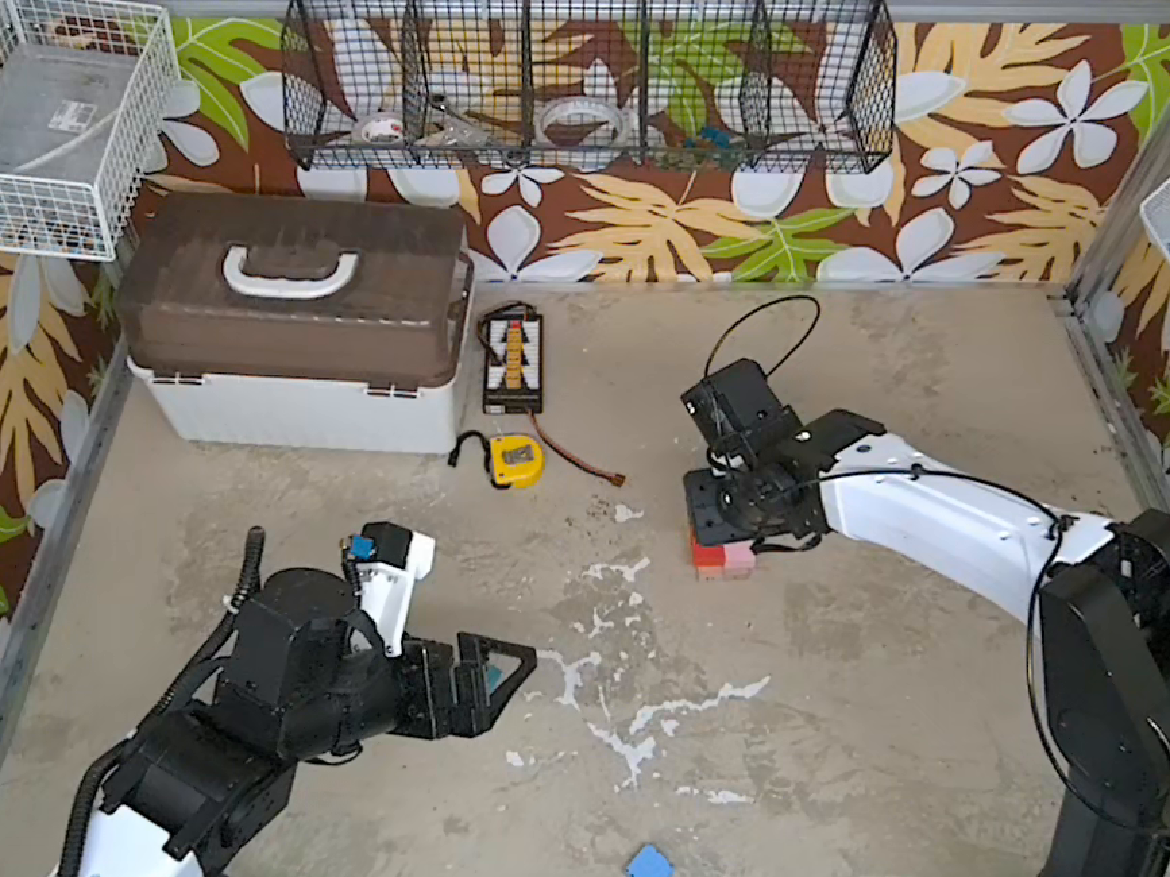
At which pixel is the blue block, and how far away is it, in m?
(651, 870), 0.808 m
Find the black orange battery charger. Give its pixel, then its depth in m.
(512, 358), 1.140 m
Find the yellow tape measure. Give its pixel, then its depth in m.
(516, 462), 1.039 m
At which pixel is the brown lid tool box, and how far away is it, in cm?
(305, 356), 97.2 cm
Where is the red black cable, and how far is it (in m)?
(618, 479), 1.053 m
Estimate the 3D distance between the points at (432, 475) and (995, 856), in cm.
62.5
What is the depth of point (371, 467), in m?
1.067
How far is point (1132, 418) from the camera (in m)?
1.169
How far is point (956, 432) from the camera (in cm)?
109.4
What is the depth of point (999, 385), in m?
1.135
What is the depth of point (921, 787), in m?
0.862
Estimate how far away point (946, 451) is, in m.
1.094
